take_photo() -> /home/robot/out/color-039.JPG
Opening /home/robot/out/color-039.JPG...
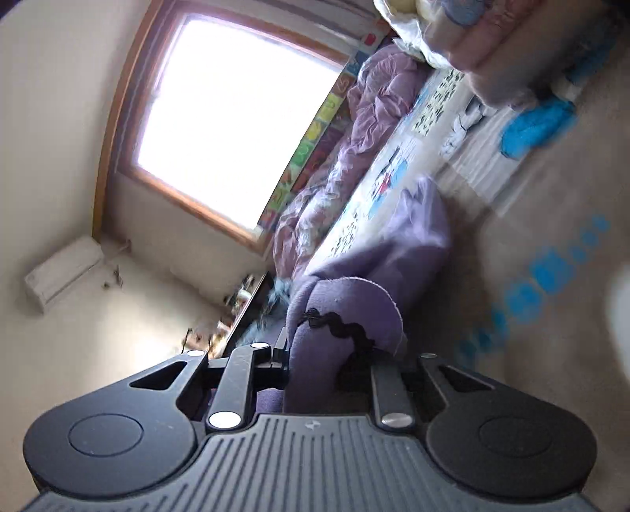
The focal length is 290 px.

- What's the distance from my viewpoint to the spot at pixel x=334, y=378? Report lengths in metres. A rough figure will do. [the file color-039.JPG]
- Around 0.1 m.
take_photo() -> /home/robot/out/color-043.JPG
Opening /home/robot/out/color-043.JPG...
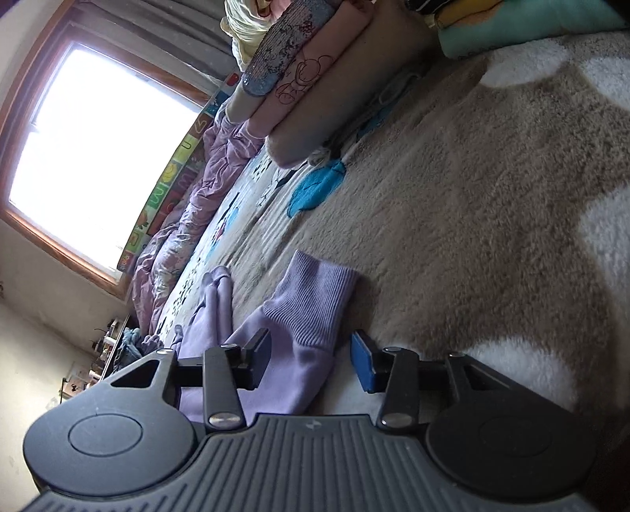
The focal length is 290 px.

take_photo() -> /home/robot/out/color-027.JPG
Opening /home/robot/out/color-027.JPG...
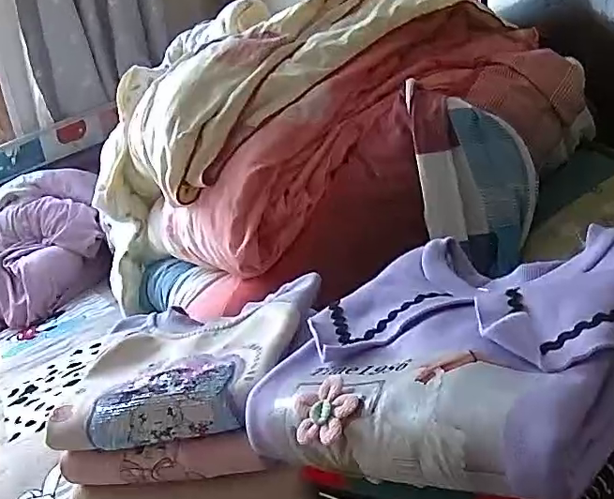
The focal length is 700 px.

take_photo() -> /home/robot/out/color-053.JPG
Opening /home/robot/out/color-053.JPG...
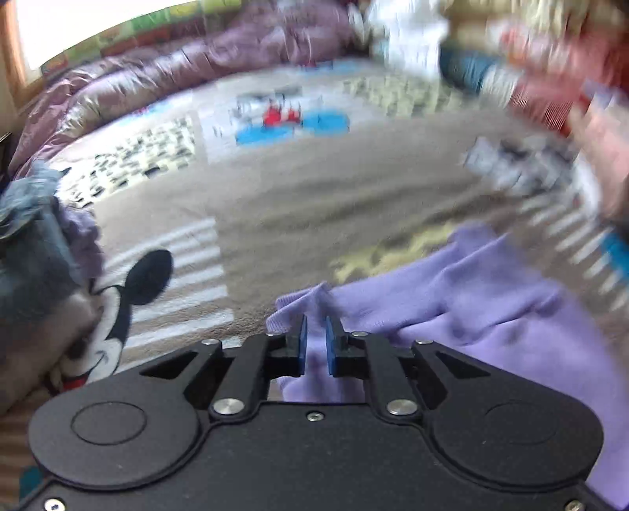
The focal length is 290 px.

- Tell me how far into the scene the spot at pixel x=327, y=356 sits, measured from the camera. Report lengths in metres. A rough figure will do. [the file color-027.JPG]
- Around 0.4 m.
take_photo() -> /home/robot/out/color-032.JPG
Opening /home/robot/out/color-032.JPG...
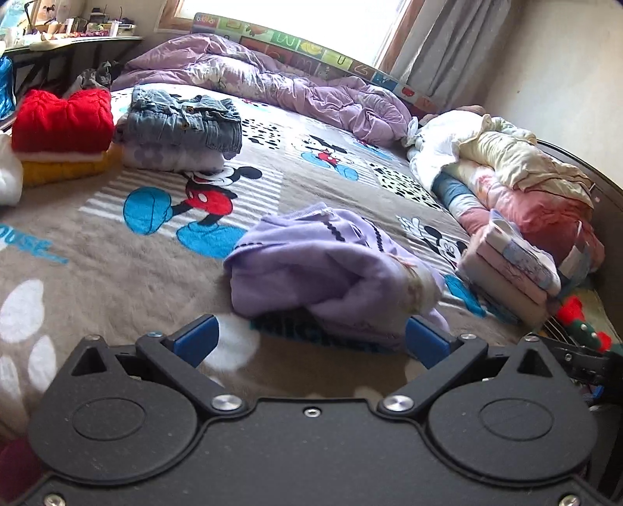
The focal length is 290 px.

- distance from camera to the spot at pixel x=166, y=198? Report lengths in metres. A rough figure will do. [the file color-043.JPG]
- Around 1.7 m.
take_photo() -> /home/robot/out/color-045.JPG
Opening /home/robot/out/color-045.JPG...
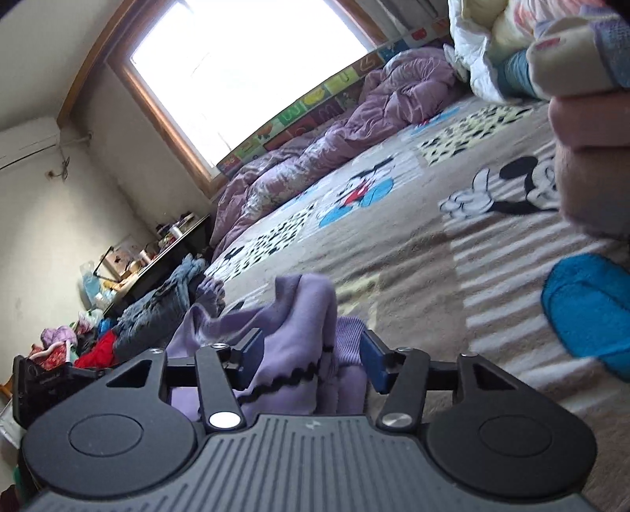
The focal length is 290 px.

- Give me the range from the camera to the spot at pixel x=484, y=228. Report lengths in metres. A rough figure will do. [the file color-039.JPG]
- Around 0.2 m.
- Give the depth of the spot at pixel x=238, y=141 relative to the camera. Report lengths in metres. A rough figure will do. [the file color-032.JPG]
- Around 0.5 m.
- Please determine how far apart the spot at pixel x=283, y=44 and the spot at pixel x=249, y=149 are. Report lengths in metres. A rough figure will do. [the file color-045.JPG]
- Around 0.7 m.
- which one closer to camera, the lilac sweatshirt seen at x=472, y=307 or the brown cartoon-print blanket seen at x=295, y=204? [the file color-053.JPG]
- The lilac sweatshirt.
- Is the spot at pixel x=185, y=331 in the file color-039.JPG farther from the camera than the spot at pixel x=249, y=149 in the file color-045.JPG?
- Yes.
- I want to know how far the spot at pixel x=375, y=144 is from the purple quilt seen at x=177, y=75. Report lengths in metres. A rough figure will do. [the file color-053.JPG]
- Around 0.9 m.
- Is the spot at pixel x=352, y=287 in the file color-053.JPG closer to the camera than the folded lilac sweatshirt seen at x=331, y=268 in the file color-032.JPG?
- Yes.
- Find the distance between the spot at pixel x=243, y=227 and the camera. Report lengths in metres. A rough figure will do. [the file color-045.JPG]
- Around 1.5 m.
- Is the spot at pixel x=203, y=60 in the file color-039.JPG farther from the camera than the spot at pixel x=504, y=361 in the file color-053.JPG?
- Yes.
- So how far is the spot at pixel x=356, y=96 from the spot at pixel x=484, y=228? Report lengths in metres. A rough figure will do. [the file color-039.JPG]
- Around 1.5 m.
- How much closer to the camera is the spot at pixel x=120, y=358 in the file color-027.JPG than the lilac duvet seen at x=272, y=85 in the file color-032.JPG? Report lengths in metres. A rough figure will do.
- 0.7 m.
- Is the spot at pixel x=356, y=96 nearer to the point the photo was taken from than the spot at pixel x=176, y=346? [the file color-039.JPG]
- Yes.
